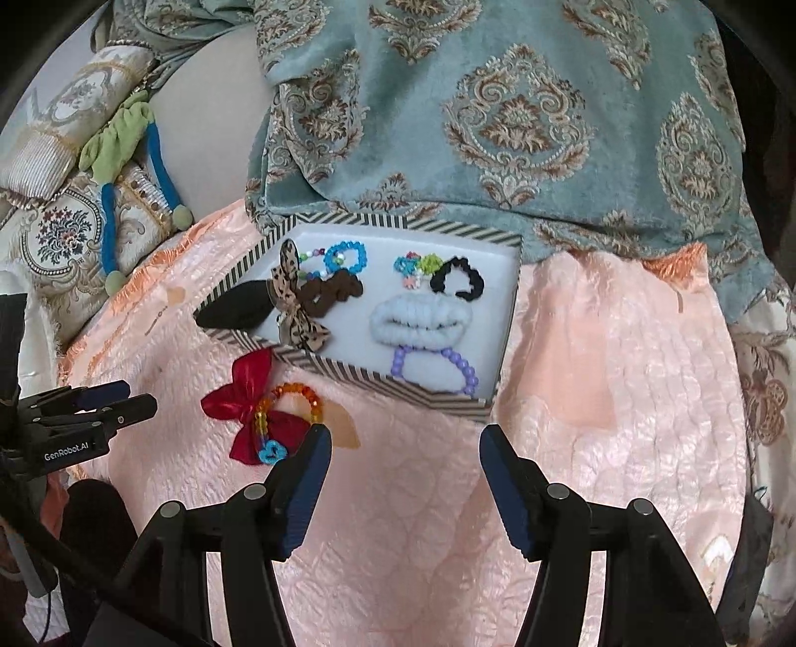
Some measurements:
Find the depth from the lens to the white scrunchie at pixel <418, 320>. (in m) 0.25 m.
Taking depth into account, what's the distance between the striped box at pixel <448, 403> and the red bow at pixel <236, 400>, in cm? 17 cm.
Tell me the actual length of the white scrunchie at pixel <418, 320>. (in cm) 8 cm.
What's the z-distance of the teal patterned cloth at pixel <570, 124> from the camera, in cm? 28 cm.
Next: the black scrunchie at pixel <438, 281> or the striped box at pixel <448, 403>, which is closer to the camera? The striped box.
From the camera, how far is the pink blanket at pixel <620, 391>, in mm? 218 mm.
